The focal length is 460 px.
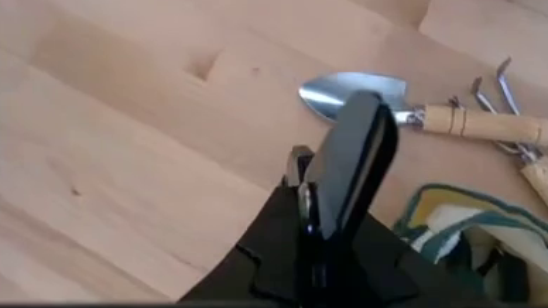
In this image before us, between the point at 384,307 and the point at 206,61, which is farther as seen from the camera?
the point at 206,61

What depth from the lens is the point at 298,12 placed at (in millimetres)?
316

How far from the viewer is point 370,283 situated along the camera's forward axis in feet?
0.218

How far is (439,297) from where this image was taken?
62 mm

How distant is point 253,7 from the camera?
0.320m

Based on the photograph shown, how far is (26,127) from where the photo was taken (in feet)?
1.084

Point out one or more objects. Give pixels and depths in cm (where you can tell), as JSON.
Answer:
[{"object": "bag", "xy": [496, 255]}, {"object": "small fork", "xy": [538, 163], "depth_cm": 27.8}, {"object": "trowel", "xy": [439, 115], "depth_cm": 28.6}]

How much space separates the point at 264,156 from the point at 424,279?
24.7 centimetres

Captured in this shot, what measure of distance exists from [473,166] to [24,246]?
0.311 m

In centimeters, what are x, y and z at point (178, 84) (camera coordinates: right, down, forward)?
(-6.7, -5.0, 32.1)

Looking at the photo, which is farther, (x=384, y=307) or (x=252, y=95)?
(x=252, y=95)

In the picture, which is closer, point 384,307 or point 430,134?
point 384,307

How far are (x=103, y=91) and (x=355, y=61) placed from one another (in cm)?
17.9

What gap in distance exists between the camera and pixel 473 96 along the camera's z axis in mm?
300

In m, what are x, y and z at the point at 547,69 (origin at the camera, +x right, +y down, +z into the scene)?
(0.177, -0.055, 0.296)

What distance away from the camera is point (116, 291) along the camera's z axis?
31.5cm

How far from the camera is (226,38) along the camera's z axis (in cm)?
32.0

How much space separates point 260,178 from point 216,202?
3.4cm
